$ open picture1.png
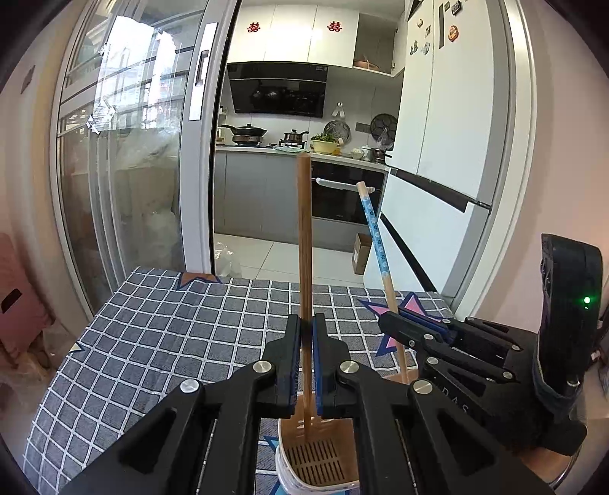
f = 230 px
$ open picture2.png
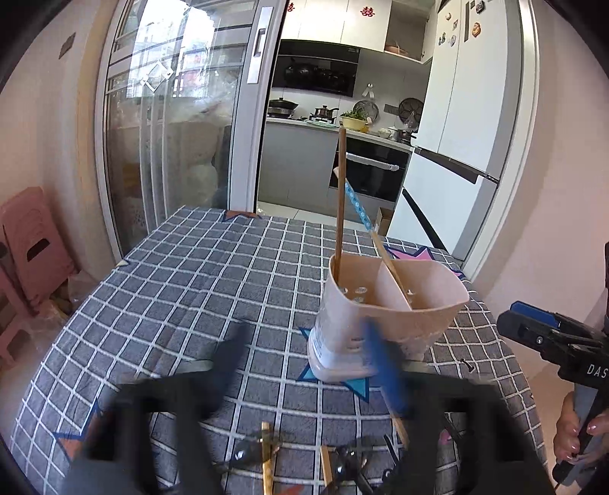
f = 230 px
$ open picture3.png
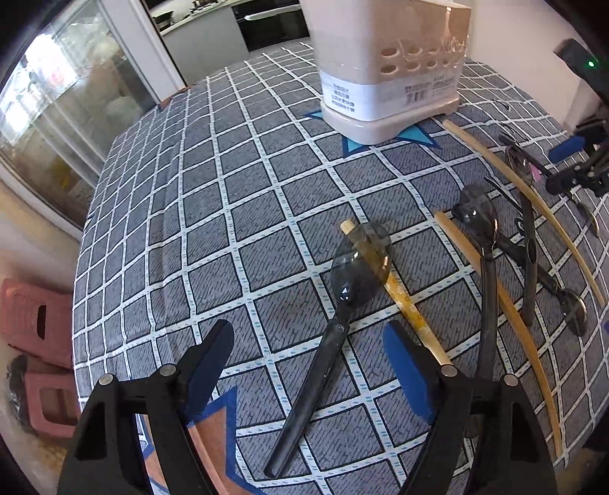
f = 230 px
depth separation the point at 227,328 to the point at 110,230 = 115 millimetres
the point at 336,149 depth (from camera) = 179 millimetres
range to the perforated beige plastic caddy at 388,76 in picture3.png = 122 millimetres
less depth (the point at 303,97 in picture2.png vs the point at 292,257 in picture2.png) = the point at 292,257 in picture2.png
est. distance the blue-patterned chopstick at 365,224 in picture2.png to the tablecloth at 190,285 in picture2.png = 278 millimetres
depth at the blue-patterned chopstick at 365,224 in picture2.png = 243 millimetres
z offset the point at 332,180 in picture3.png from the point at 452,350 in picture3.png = 59 millimetres
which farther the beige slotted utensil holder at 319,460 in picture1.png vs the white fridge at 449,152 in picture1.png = the white fridge
